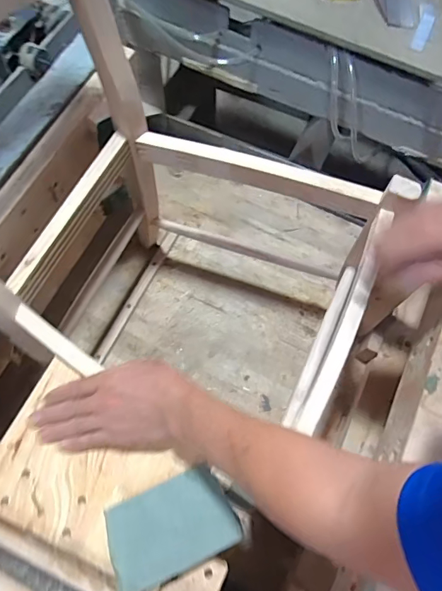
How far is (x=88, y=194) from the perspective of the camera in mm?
649

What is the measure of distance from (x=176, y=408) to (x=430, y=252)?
1.072 feet

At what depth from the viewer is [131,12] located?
3.060ft

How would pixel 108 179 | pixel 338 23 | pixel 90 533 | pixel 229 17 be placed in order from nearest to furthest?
pixel 90 533, pixel 108 179, pixel 338 23, pixel 229 17

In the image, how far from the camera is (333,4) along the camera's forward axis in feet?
2.59

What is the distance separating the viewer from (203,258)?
1064mm

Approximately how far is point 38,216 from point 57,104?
0.17 metres

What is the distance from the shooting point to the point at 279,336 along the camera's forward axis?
99.4 cm

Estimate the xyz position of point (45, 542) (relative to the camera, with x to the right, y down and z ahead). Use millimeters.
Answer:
(-193, 273, 475)

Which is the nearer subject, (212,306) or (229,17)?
(229,17)

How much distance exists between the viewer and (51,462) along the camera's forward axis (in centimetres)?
51.1

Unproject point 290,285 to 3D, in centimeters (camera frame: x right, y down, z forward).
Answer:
(16.8, -2.1, 104.6)

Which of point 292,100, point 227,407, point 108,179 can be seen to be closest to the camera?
point 227,407

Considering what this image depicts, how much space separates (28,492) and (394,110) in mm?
855

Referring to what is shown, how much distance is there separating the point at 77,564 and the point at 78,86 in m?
0.65

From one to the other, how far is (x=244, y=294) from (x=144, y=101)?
545mm

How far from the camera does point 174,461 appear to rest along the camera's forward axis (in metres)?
0.51

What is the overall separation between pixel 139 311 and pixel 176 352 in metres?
0.13

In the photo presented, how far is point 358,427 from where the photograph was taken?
876mm

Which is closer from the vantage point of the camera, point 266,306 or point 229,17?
point 229,17

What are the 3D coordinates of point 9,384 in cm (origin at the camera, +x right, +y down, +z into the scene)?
(-41.6, 17.8, 87.0)

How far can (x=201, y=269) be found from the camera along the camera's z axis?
106.2cm
